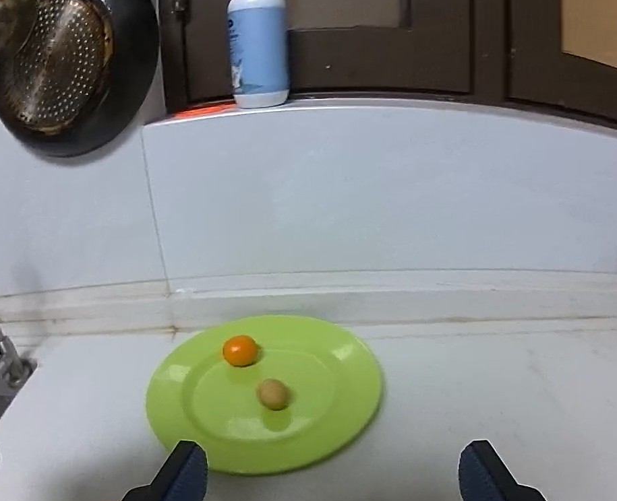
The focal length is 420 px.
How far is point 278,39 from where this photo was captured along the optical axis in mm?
392

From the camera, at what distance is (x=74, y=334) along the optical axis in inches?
19.62

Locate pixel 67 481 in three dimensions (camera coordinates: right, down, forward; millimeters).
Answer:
(-214, 185, 272)

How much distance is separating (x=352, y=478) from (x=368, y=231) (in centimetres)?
26.3

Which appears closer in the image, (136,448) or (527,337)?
(136,448)

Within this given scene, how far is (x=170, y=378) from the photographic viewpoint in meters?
0.379

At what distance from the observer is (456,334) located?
0.449 m

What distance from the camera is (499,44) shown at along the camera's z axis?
0.423 metres

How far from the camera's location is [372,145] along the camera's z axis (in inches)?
16.44

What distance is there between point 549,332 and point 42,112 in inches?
24.91

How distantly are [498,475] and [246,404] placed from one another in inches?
12.14

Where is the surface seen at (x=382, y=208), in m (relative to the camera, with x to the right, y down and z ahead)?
(0.079, -0.047, 0.444)

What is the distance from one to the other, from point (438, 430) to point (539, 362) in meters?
0.164

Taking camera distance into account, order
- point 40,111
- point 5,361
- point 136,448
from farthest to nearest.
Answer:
point 5,361
point 40,111
point 136,448

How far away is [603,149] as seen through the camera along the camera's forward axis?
396mm

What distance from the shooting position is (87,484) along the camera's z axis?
0.271 metres

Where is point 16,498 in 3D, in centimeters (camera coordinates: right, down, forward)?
(-26.5, 19.8, 24.9)

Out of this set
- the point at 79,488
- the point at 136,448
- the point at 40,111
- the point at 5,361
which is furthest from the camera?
the point at 5,361

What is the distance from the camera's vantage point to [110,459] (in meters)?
0.299

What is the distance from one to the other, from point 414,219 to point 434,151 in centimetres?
7.9

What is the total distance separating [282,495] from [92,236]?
0.373 m

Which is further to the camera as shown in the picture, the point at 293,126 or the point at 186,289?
the point at 186,289
